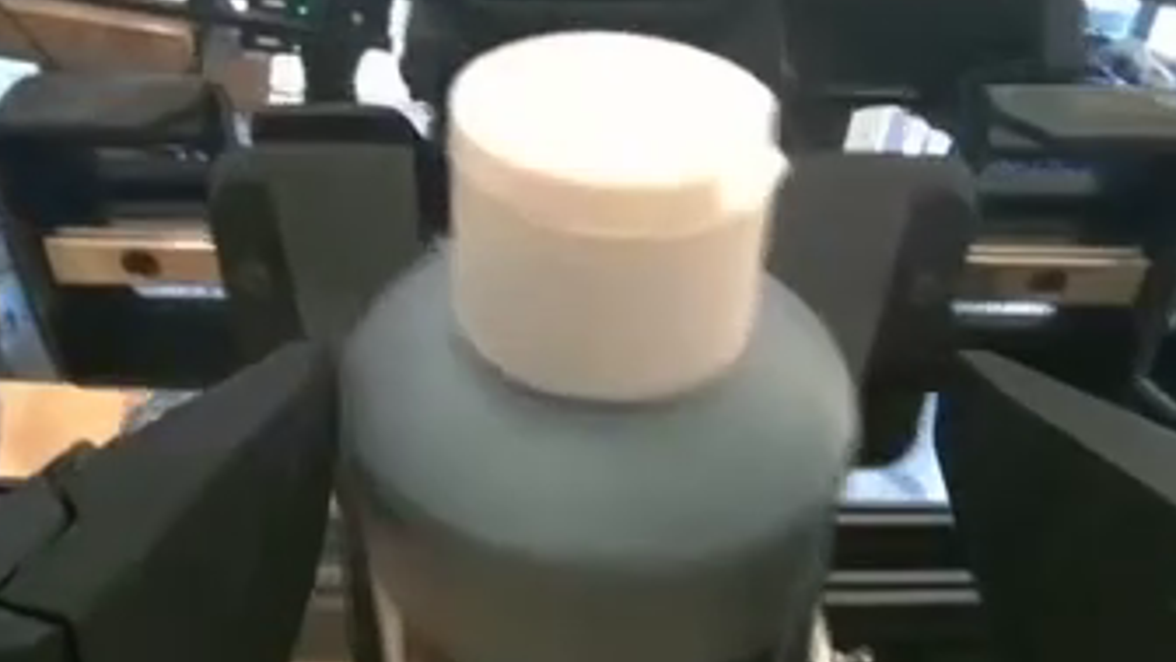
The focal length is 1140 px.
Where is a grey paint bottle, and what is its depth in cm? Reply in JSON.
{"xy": [596, 387], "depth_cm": 9.0}
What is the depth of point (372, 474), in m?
0.095
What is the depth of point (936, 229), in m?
0.151
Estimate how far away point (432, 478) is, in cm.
9.2
